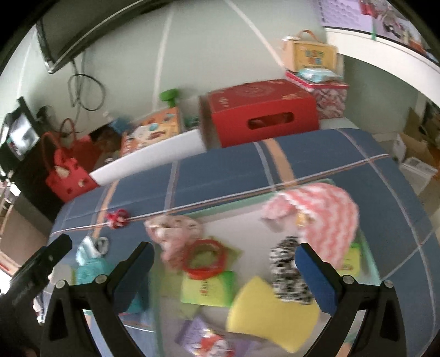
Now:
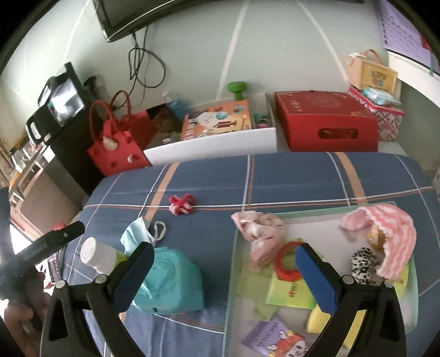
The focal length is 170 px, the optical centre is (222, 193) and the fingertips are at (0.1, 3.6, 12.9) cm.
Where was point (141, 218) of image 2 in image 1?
[89, 236]
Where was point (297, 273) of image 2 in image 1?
[206, 271]
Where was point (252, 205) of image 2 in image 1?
[173, 210]
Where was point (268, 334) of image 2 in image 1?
[192, 333]
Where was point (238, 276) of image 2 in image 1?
[161, 278]
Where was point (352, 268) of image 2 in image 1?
[269, 262]
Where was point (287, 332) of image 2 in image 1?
[207, 331]
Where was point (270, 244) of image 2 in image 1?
[176, 245]
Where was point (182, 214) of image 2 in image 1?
[118, 228]
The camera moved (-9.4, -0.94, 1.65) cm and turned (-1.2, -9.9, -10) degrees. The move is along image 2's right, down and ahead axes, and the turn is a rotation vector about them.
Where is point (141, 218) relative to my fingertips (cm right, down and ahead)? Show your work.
Match in image 1: (89, 236)
Lens distortion: too large to triangulate
Estimated depth ≈ 31.2 cm
Right of the camera ≈ -16.3 cm
Down from the camera ≈ 4.9 cm
Offset = (right, down, depth) - fingertips = (-16.3, 4.9, 31.2) - (0.1, 3.6, 12.9) = (-16.4, 1.3, 18.3) cm
If I closed now, would that point be between the fingertips? no
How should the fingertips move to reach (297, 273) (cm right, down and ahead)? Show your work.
Match in image 1: (206, 271)
Lens distortion: too large to triangulate
Estimated depth ≈ 17.0 cm
Right of the camera ≈ 8.8 cm
Down from the camera ≈ 9.4 cm
Offset = (right, down, depth) - fingertips = (8.8, 9.4, 17.0) - (0.1, 3.6, 12.9) = (8.7, 5.8, 4.1) cm
If I closed now, would that point be between the fingertips? no
